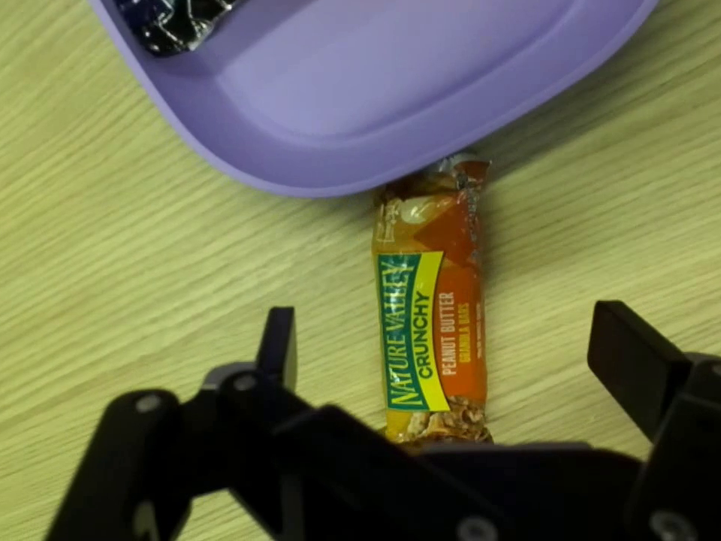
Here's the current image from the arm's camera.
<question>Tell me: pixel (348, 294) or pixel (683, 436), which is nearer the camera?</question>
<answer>pixel (683, 436)</answer>
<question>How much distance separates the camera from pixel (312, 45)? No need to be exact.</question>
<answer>0.21 m</answer>
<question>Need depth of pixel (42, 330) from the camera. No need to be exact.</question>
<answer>0.26 m</answer>
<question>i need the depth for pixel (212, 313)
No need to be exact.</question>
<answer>0.25 m</answer>
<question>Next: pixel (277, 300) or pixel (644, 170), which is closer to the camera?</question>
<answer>pixel (644, 170)</answer>
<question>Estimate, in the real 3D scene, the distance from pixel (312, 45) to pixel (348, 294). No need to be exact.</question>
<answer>0.10 m</answer>
